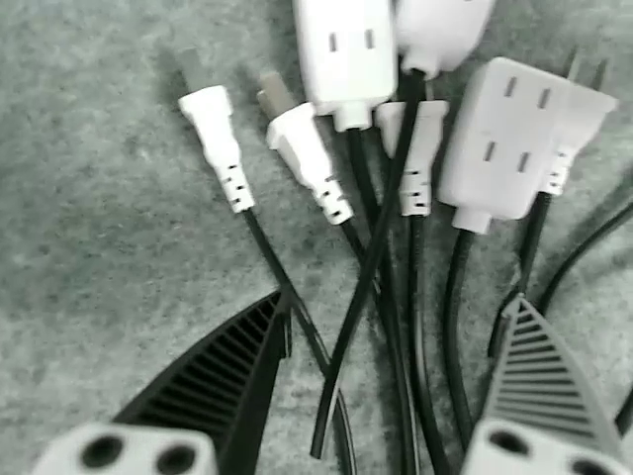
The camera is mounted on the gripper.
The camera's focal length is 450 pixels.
What depth does the camera see the tangled plugs at (220, 140) at?
[1] 62.7 centimeters [2] 133.4 centimeters [3] 29.4 centimeters [4] 13.8 centimeters
[4] 13.8 centimeters
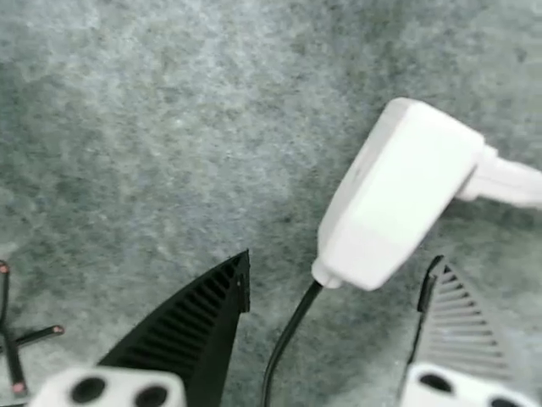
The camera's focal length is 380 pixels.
What depth does the camera see pixel (185, 193) at?
[1] 7.2 centimeters [2] 12.8 centimeters [3] 4.1 centimeters
[2] 12.8 centimeters
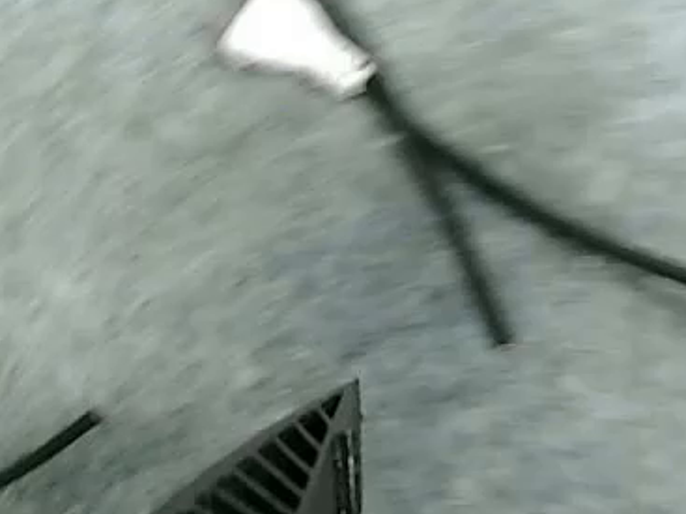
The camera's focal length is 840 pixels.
What depth does the camera see the white two-prong plug at (294, 38) at?
[1] 12.5 centimeters [2] 24.4 centimeters [3] 47.5 centimeters
[2] 24.4 centimeters
